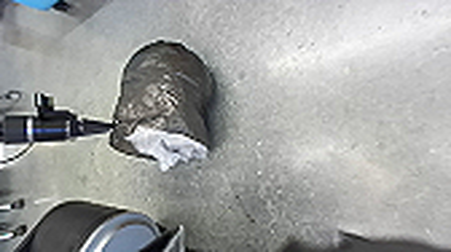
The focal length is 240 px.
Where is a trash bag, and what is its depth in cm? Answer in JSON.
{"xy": [162, 87], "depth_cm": 57.4}
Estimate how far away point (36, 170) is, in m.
1.50
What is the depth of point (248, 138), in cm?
65.9
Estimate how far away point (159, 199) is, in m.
0.85
